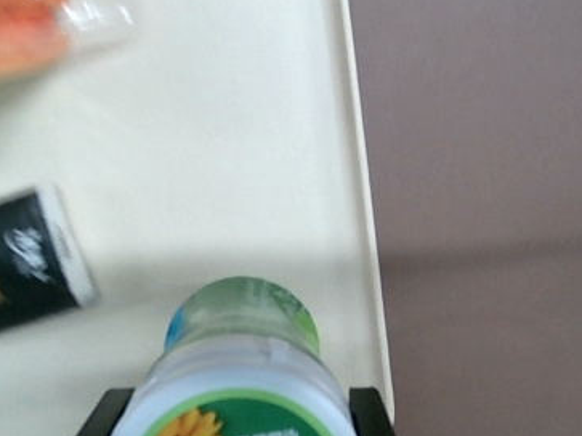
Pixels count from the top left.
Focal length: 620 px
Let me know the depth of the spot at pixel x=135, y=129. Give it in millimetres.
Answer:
From where the picture was taken, the spot at pixel x=135, y=129 is about 274 mm away.
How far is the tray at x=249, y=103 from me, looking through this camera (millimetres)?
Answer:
Measured from the camera, the tray at x=249, y=103 is 273 mm away.
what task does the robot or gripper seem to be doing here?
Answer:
picking or placing a container
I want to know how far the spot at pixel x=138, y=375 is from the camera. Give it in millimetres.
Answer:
The camera is separated from the spot at pixel x=138, y=375 by 289 mm.
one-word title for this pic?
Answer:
Gripping
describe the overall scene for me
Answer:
Looking down at a white surface with a raised edge, next to a plain brownish-mauve area. A rounded container with a green label on its pale top sits between two dark gripper fingers at the bottom. A black item with pale lettering and a blurry orange item in clear plastic are partly cut off on the left.
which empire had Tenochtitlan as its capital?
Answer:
the Aztec Empire
